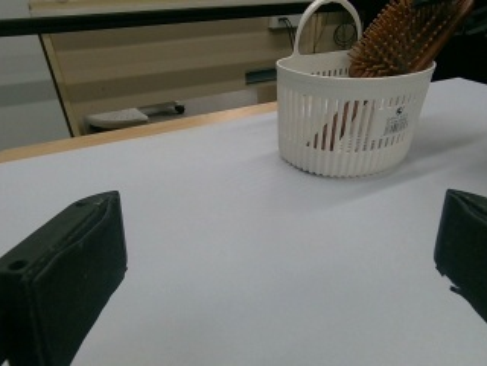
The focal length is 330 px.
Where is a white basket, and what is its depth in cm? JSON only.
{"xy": [355, 115], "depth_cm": 28.8}
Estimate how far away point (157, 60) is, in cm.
136.4
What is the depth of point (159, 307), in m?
0.20
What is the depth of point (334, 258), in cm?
23.7
